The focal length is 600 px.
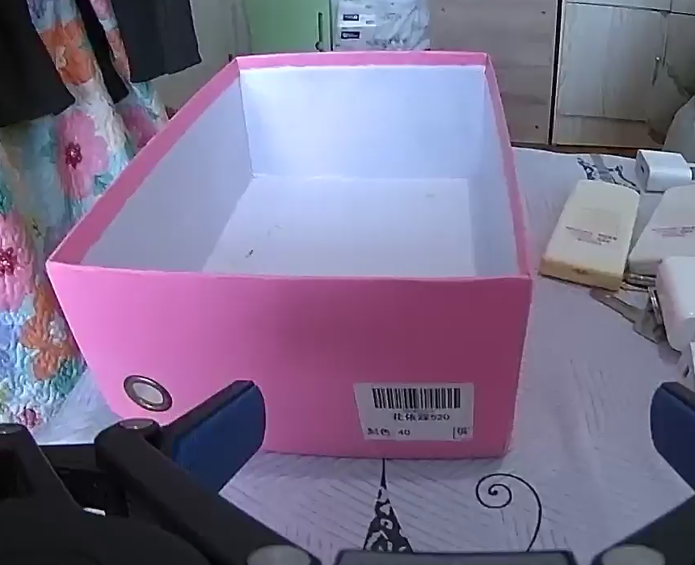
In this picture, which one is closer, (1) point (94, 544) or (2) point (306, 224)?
(1) point (94, 544)

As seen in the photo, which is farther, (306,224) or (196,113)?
(306,224)

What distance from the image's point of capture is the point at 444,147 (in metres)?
0.47

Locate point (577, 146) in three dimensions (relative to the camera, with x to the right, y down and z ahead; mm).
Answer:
(844, -505, 2087)

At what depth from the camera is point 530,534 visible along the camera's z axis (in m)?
0.24

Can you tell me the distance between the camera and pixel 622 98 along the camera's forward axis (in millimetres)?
1919

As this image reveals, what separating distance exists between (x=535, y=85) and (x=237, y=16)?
1286 millimetres

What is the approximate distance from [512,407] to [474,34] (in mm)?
1953

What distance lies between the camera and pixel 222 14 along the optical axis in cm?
229.5

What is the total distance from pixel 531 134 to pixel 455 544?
207.8cm

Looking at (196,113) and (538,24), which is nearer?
(196,113)

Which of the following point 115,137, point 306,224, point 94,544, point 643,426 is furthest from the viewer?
point 115,137

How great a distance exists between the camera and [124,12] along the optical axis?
966 mm

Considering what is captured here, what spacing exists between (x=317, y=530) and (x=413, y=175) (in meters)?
0.32

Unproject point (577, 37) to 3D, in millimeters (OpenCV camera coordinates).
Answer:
(763, -837, 1829)

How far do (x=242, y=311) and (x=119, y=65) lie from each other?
41.28 inches

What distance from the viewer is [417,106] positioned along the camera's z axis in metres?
0.46

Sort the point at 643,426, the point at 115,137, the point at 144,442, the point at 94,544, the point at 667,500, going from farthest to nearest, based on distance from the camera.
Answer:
the point at 115,137
the point at 643,426
the point at 667,500
the point at 144,442
the point at 94,544

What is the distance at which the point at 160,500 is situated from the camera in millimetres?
75

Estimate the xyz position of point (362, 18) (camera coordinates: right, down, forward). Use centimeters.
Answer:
(3.2, -98.7, 212.8)

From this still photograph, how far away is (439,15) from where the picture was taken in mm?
1929

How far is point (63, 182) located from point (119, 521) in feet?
3.67

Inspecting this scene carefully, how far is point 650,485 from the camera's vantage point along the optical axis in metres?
0.24
